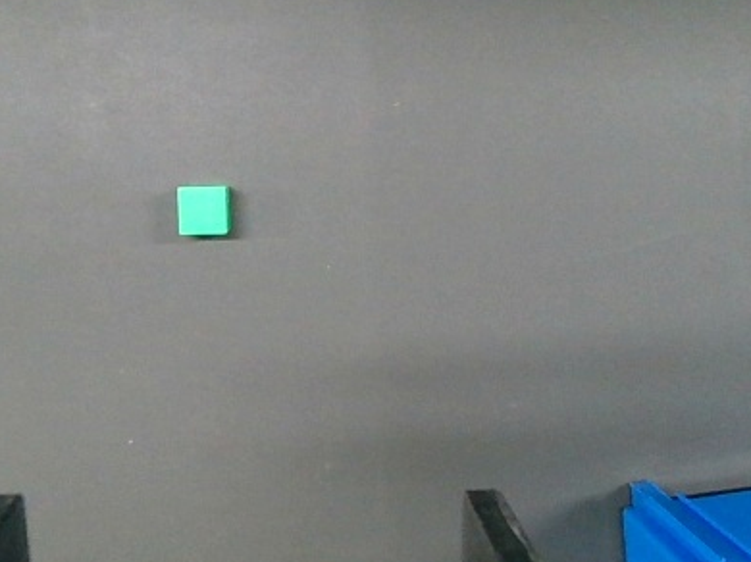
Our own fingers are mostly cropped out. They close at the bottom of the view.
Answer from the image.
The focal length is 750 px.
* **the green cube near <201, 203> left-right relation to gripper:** left
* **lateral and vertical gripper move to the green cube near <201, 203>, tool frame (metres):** left by 0.059, up by 0.070
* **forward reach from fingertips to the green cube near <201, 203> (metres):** 0.389
